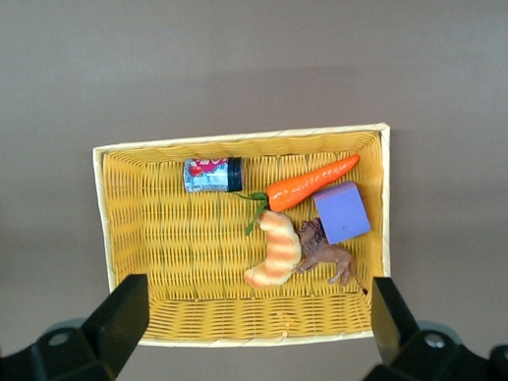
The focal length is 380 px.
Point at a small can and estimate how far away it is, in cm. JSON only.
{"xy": [202, 175], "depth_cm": 51.4}
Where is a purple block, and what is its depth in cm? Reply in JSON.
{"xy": [338, 203], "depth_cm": 50.3}
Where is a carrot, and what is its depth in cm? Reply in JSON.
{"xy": [285, 193], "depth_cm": 52.7}
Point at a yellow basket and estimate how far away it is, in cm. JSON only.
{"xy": [176, 236], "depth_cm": 57.1}
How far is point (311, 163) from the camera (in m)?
0.56
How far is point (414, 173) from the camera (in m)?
0.56
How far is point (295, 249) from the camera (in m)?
0.54
